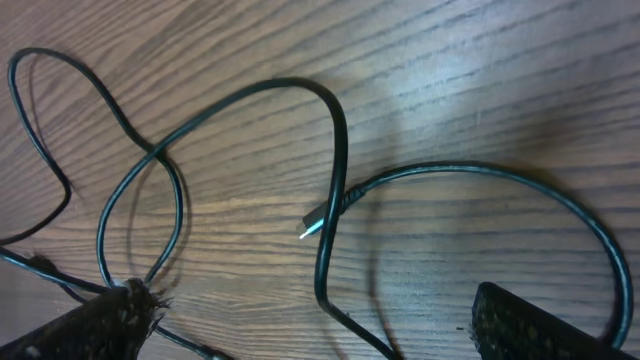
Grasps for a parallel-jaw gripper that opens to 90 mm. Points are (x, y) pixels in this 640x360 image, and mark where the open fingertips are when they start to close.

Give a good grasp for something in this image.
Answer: [[313, 139], [358, 62]]

